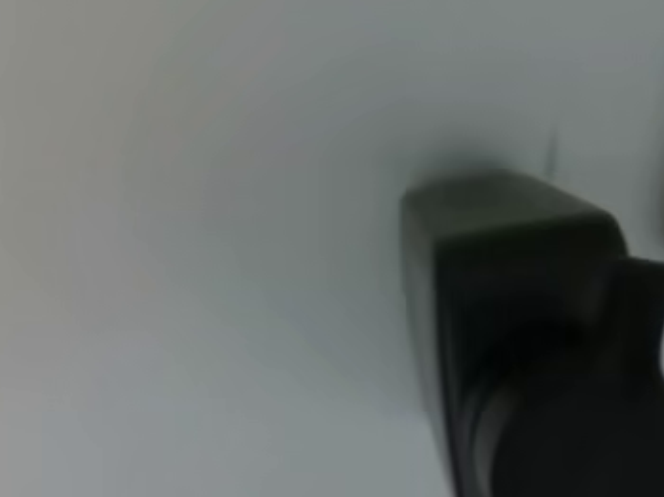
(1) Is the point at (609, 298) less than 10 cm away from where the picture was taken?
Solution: No
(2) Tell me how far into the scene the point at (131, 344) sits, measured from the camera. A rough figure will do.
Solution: 31 cm
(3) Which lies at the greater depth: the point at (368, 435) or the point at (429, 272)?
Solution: The point at (368, 435)
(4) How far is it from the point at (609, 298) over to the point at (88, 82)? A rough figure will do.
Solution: 17 cm
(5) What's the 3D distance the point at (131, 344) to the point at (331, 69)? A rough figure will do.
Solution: 9 cm
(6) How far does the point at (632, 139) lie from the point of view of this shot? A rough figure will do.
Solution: 30 cm
